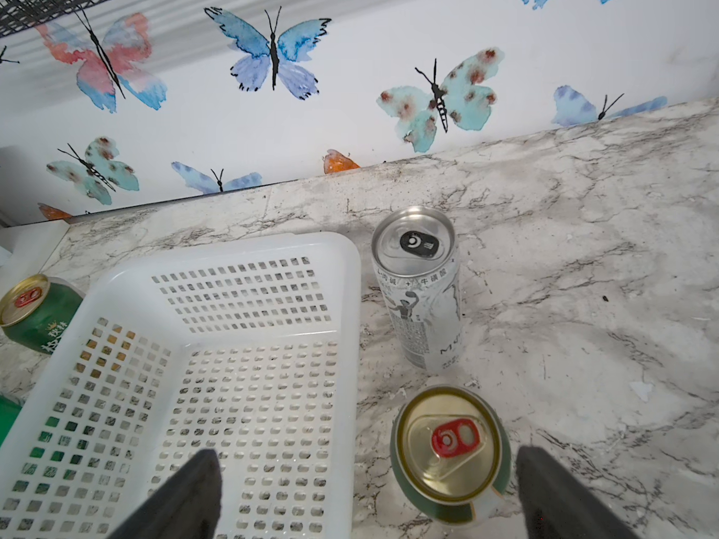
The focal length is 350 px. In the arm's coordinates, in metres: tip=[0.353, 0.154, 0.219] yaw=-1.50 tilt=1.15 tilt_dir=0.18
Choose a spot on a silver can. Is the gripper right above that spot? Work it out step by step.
Silver can: pixel (422, 297)
Where the gripper would land: (429, 535)
Gap right in the picture ≈ 0.018 m
Gap up in the picture ≈ 0.105 m
Picture right, in the arm's axes = (cos(yaw), sin(yaw)) = (cos(-1.50), sin(-1.50)) = (0.071, -0.997)
Picture up, in the arm's axes = (-sin(yaw), cos(yaw)) = (0.997, 0.071)
Move = gap right × picture right + gap up × picture up = 0.018 × (0.071, -0.997) + 0.105 × (0.997, 0.071) = (0.106, -0.010) m
New position = tip + move = (0.353, 0.154) + (0.106, -0.010) = (0.459, 0.144) m
Length of the move = √(0.106² + (-0.010)²) = 0.106 m
Lined up (within 0.02 m)? 0.106 ≥ 0.02, so no
